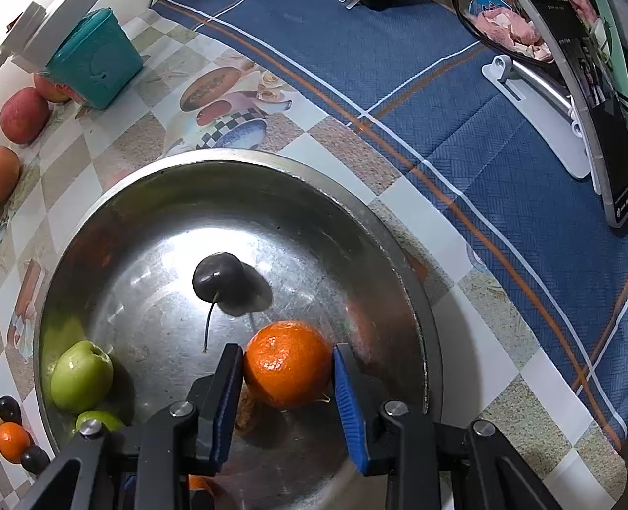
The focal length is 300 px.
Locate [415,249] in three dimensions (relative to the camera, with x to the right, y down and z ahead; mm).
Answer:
(52, -3, 149)

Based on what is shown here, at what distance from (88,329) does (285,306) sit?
13.7cm

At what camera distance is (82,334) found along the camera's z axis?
153mm

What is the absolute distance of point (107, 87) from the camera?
0.21m

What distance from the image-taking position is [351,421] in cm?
7.9

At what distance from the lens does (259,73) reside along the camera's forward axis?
19.5cm

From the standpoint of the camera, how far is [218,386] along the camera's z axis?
8.4cm

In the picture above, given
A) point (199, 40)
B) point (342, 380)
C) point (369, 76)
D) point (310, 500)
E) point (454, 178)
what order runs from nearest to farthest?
point (342, 380) → point (310, 500) → point (454, 178) → point (369, 76) → point (199, 40)

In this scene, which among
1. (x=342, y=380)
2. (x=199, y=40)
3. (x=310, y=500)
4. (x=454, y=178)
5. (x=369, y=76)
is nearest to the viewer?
(x=342, y=380)

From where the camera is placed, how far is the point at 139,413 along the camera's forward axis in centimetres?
14.2

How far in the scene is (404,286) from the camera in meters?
0.11

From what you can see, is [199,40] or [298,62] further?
[199,40]

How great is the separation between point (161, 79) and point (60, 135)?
5.47 inches

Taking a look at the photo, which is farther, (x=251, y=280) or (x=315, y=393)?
(x=251, y=280)

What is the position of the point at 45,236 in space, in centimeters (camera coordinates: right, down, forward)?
(-23.1, -2.1, 18.6)

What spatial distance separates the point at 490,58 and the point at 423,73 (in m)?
0.08

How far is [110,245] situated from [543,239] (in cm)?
26.4

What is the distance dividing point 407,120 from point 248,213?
0.12m

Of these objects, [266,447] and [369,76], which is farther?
[369,76]

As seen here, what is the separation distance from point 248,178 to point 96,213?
98mm

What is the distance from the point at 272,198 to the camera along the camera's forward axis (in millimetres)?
147

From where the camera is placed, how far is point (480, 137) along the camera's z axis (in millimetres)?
164

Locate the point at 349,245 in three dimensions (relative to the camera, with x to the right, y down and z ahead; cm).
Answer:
(1.6, -0.4, 13.5)
